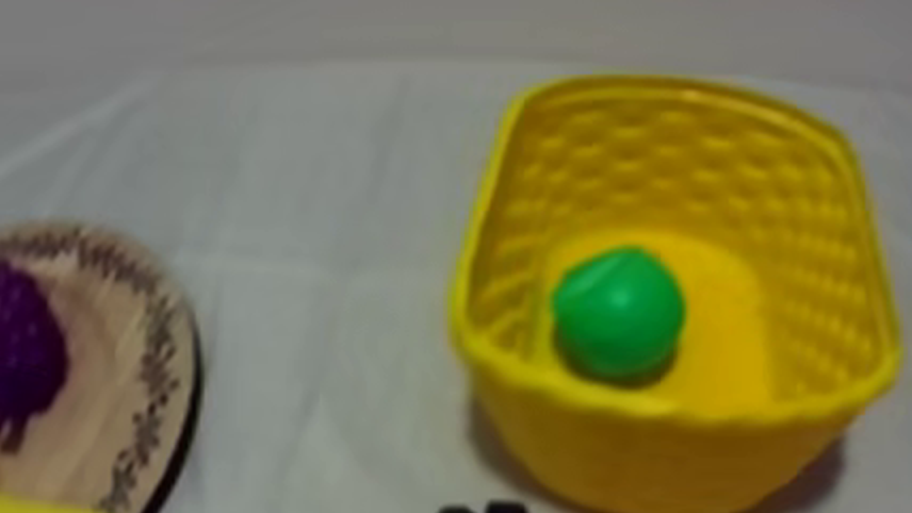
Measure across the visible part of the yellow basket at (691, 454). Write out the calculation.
True span ≈ 17.9 cm
Edges: (460, 249), (901, 359)
Span in the image = sqrt((901 - 460)^2 + (359 - 249)^2) = 455 px
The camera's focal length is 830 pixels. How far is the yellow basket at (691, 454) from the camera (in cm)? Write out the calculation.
Depth = focal length * true span / span in the image = 830 * 17.9 / 455 = 32.7 cm
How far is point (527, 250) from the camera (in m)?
0.421
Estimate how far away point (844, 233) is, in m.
0.380
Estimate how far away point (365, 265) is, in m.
0.469
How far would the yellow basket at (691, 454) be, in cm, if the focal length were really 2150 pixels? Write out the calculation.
Depth = focal length * true span / span in the image = 2150 * 17.9 / 455 = 84.6 cm
